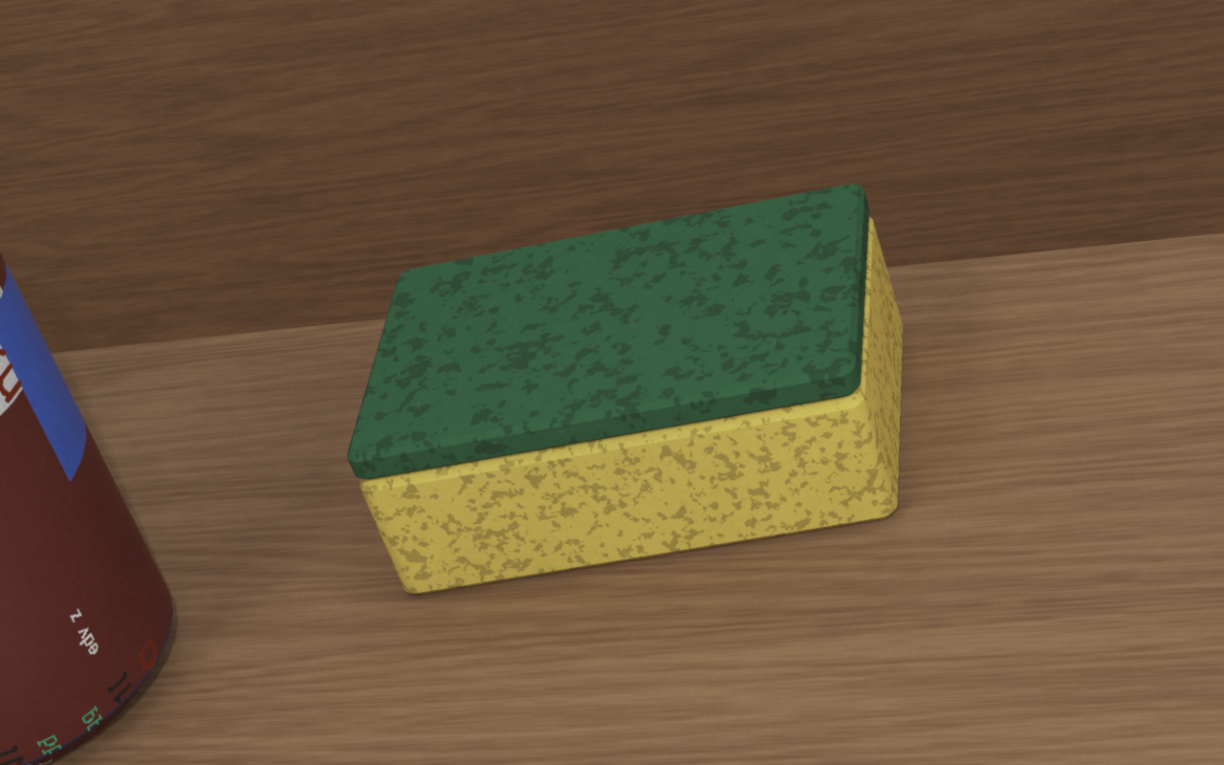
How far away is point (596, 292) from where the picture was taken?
1.706 ft

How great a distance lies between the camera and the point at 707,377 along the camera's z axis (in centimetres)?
48.7

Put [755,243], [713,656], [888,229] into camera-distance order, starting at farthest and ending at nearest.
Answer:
1. [888,229]
2. [755,243]
3. [713,656]

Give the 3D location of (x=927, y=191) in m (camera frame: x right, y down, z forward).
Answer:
(0.097, -0.059, 0.860)

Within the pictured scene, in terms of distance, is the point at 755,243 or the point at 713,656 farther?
the point at 755,243

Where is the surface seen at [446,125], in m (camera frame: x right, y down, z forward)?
(-0.053, -0.082, 0.889)

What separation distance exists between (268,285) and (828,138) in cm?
21.0

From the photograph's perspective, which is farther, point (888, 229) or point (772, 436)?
point (888, 229)

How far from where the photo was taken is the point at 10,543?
0.483m

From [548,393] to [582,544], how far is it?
0.096 feet

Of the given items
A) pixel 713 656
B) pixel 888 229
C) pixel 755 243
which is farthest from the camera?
pixel 888 229

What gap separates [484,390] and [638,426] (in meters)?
0.033

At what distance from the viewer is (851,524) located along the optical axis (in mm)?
499

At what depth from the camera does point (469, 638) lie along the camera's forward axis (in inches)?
19.86

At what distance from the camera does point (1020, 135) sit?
839 millimetres

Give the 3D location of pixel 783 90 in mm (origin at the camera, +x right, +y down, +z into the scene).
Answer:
(52, -89, 850)

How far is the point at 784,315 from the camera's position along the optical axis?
0.495 m

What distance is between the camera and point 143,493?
1.884 feet

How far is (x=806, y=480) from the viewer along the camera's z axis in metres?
0.491

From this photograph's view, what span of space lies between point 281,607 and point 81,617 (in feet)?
0.146

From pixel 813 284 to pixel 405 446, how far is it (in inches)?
3.09

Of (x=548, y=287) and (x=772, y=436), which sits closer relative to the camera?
(x=772, y=436)

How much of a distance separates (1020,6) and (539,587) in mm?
361
